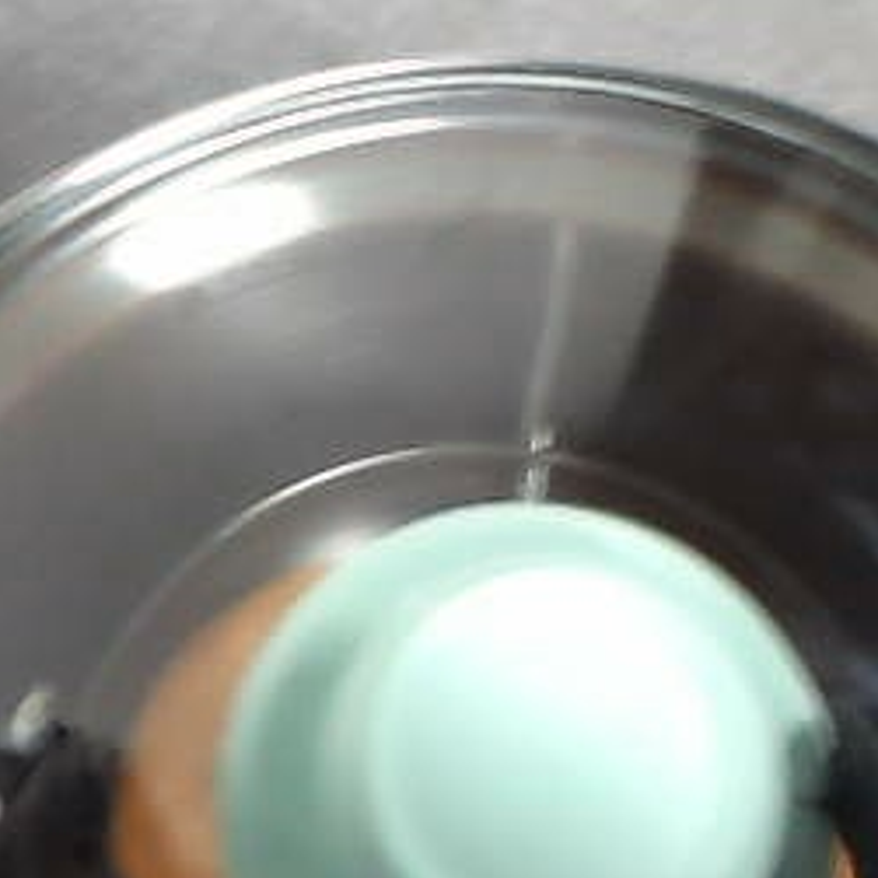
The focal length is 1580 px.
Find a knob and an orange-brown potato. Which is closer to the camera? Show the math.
Knob: at (526, 771), depth: about 10.7 cm
Orange-brown potato: at (176, 753), depth: about 16.7 cm
Compare the depths: 10.7 < 16.7
Closer: knob
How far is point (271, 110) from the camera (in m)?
0.170
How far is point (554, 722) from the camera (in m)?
0.108
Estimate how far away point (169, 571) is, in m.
0.188
